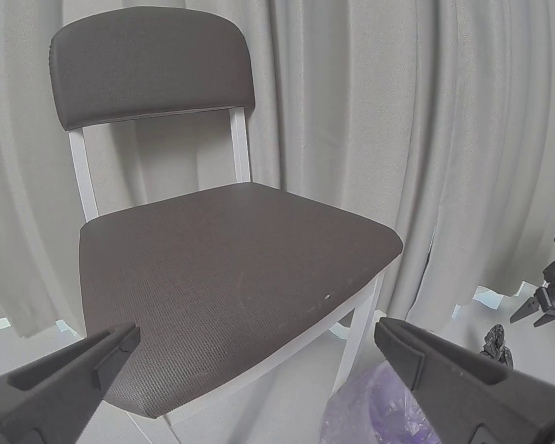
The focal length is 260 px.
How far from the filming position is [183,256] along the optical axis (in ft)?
0.921

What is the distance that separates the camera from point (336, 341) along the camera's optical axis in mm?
699

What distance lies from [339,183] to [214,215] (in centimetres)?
30.3

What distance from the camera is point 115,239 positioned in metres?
0.314

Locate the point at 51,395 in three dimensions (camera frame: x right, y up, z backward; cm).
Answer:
(-5.5, -4.6, -4.3)

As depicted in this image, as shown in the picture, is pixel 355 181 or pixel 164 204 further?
pixel 355 181

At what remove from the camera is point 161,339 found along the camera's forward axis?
0.577 feet

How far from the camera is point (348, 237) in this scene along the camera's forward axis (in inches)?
12.80

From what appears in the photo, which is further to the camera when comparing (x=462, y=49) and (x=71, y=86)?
(x=462, y=49)

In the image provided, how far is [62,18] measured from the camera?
0.322 m

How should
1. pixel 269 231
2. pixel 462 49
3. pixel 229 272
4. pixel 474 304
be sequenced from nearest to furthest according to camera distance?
1. pixel 229 272
2. pixel 269 231
3. pixel 462 49
4. pixel 474 304

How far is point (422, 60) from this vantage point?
0.415 m

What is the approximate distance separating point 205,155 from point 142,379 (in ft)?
1.729

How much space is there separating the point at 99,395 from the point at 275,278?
19.3 centimetres

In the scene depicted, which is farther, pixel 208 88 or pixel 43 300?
pixel 43 300

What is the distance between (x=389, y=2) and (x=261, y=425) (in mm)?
894

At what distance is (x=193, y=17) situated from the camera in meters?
0.380

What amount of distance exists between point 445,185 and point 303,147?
13.09 inches

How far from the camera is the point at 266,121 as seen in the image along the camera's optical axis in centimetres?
49.0

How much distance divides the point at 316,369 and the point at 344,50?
2.395 feet

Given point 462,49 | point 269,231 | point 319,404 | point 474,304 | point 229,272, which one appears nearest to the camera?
point 229,272

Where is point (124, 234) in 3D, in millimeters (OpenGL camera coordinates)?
(-216, -21, -326)

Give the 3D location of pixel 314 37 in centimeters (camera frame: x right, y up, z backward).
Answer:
(7.1, 31.6, -37.8)
